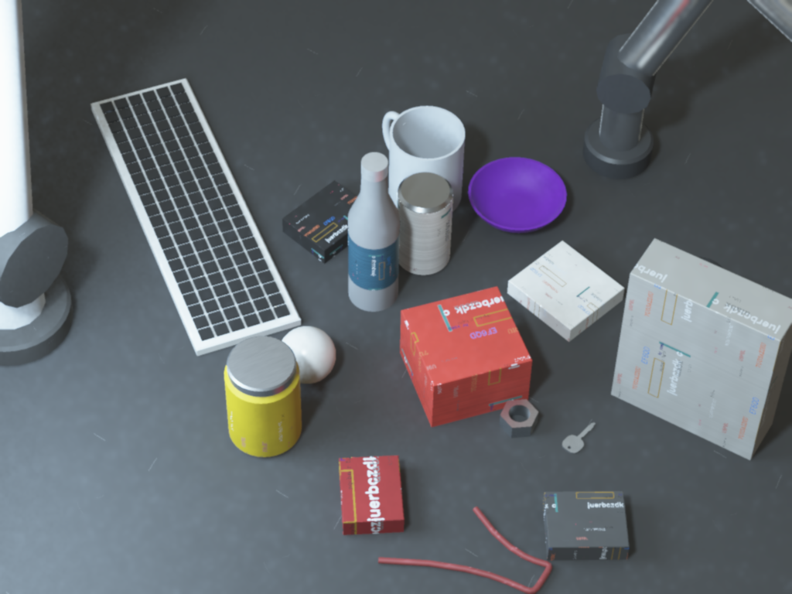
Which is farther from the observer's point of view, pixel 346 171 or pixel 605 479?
pixel 346 171

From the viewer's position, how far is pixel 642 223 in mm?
2619

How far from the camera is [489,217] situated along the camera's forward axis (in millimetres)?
2610

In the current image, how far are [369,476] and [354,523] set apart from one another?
63mm

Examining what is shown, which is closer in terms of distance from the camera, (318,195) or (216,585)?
(216,585)

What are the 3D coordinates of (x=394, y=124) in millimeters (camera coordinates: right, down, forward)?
(-2, -211, 2569)

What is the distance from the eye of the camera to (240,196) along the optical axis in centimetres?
261.8

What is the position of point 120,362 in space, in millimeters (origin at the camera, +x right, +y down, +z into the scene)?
(-324, 77, 2469)

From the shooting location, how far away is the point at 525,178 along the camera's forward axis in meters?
2.646

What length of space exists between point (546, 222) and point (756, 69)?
0.425 metres

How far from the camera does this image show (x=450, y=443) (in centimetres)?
240.2

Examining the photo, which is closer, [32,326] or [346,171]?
[32,326]

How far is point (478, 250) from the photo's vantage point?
8.486 ft

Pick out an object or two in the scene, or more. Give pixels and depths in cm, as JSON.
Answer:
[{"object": "box", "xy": [322, 222], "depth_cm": 257.7}, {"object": "keyboard", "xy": [194, 217], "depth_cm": 259.1}]

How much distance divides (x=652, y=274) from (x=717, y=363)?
12.5 cm

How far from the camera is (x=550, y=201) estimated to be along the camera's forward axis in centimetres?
262.4

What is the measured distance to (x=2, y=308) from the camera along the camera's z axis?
242.3 centimetres

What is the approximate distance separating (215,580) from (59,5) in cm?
94.2
